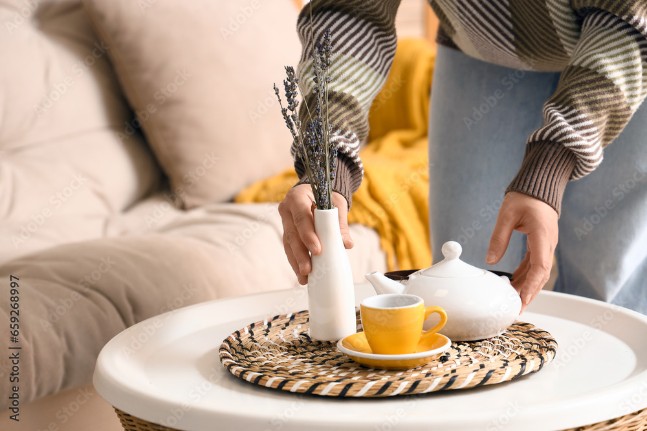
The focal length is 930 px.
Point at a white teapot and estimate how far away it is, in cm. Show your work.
Pixel: (460, 295)
Edges: (367, 274), (518, 315)
Size in pixels = √((518 - 367)² + (315 - 274)²) = 156 px
True size ≈ 18.1 cm
Distance = focal length × true size / size in pixels = 930 × 18.1 / 156 = 107.9 cm
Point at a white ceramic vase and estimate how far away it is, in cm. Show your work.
Pixel: (330, 283)
Edges: (327, 209), (332, 340)
Size in pixels = √((332 - 327)² + (340 - 209)²) = 131 px
True size ≈ 15.2 cm
Distance = focal length × true size / size in pixels = 930 × 15.2 / 131 = 107.9 cm
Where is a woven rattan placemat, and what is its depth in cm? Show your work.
Pixel: (347, 378)
Edges: (220, 360), (551, 360)
Size in pixels = 551 - 220 = 331 px
True size ≈ 36.1 cm
Distance = focal length × true size / size in pixels = 930 × 36.1 / 331 = 101.4 cm
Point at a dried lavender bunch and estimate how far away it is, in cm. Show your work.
Pixel: (315, 126)
Edges: (312, 38), (319, 209)
Size in pixels = √((319 - 312)² + (209 - 38)²) = 171 px
True size ≈ 19.4 cm
Distance = focal length × true size / size in pixels = 930 × 19.4 / 171 = 105.5 cm
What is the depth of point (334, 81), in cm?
126.7
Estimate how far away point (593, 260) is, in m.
1.446
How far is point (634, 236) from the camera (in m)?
1.403
